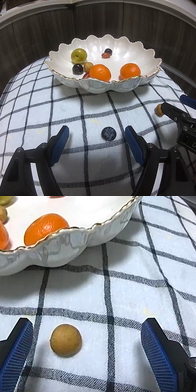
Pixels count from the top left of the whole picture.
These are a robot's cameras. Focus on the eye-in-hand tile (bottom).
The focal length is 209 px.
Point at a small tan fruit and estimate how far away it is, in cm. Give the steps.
Location: (66, 340)
Edge pixels: (51, 334), (81, 348)
Apparent span = √((81 - 51)² + (348 - 334)²) = 33 px
Real span ≈ 2.3 cm
Depth = focal length × real span / apparent span = 209 × 2.3 / 33 = 14.6 cm
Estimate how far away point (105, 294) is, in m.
0.179
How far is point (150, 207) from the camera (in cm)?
27.7
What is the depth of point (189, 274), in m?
0.186
